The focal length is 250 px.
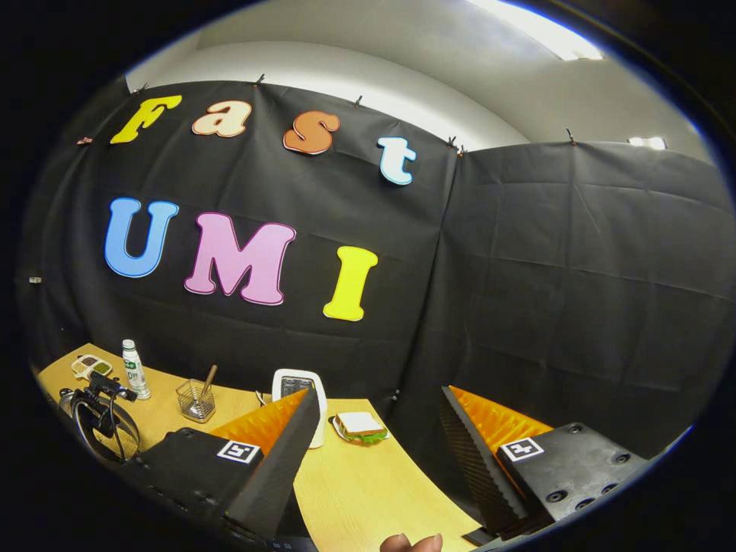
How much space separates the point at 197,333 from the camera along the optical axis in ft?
2.42

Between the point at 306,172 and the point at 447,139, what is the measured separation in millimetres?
1100

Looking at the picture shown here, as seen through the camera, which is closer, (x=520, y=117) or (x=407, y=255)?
(x=407, y=255)

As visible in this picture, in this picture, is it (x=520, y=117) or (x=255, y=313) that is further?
(x=520, y=117)

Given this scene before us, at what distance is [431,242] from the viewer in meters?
1.19

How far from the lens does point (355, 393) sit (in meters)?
0.98

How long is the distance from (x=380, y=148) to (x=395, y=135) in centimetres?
17.8

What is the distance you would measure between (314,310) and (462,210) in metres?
0.92

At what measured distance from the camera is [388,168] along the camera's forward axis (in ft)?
3.59

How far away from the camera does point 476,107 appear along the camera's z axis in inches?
84.51

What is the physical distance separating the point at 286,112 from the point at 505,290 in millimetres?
1364

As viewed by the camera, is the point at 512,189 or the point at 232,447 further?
the point at 512,189

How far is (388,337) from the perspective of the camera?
41.79 inches

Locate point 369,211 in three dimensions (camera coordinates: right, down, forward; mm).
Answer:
(7, -319, 1053)

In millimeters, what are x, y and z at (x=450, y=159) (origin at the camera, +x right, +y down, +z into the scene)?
(508, -841, 1338)

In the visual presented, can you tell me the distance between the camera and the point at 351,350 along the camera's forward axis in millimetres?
984

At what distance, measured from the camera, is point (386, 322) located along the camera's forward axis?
106.1cm

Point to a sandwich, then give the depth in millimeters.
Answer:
(360, 424), 528 millimeters
